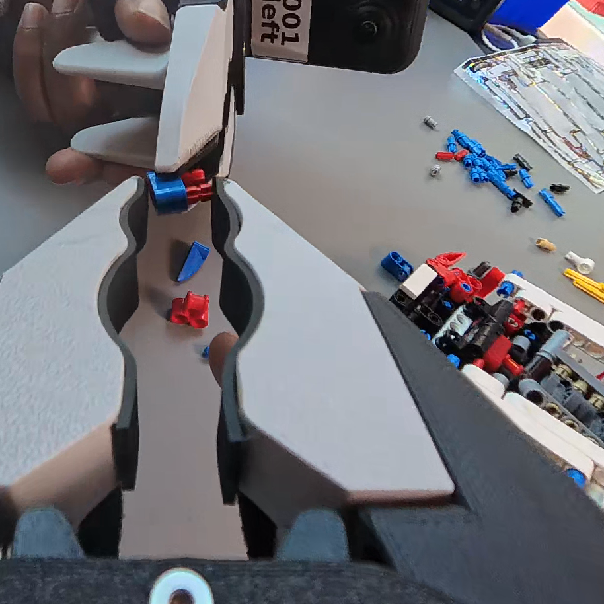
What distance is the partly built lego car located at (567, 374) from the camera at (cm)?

Roughly 25.6 centimetres from the viewpoint.

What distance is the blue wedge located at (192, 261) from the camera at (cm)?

Roughly 22.6 centimetres from the viewpoint.

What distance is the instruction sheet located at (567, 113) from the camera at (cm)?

Roughly 53.5 centimetres from the viewpoint.

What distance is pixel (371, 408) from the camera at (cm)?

Roughly 7.9 centimetres from the viewpoint.

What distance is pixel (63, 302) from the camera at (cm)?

Roughly 8.5 centimetres from the viewpoint.

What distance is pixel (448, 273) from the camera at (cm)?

Roughly 27.7 centimetres from the viewpoint.

